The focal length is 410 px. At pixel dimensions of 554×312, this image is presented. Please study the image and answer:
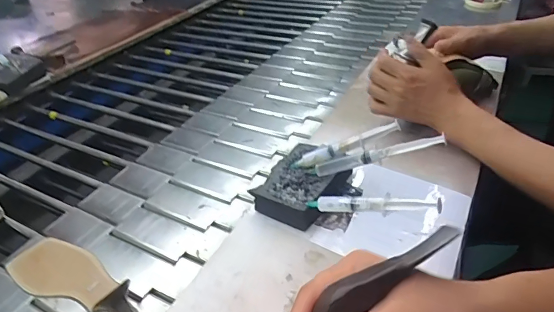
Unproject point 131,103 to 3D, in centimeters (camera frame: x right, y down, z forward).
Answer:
(-33.7, -12.2, 94.5)

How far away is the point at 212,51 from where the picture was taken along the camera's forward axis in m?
1.17

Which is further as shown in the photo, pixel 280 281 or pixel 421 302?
pixel 280 281

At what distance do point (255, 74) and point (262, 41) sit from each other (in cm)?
20.4

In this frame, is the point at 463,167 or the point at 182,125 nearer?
the point at 463,167

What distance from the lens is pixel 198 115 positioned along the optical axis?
85.6 cm

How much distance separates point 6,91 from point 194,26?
61.8cm

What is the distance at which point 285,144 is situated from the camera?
2.434 ft

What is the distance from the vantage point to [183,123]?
0.84 meters

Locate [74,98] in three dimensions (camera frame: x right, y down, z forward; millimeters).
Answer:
(-488, -140, 984)

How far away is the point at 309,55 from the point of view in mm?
1090

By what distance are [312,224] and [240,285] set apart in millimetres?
117

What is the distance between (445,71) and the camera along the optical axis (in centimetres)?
57.3

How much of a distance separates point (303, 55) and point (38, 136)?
0.66 metres

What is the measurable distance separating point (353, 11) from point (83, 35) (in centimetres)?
86.5

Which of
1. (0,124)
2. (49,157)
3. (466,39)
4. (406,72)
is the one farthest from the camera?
(0,124)

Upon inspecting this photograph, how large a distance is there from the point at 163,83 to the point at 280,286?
719mm

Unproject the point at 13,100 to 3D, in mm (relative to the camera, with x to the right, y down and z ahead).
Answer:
(-622, -131, 961)

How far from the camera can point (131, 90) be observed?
0.99 metres

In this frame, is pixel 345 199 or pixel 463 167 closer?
pixel 345 199

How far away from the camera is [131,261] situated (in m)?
0.55

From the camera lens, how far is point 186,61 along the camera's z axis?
1.10 meters

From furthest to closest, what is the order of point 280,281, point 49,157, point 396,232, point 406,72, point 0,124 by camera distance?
point 0,124, point 49,157, point 406,72, point 396,232, point 280,281
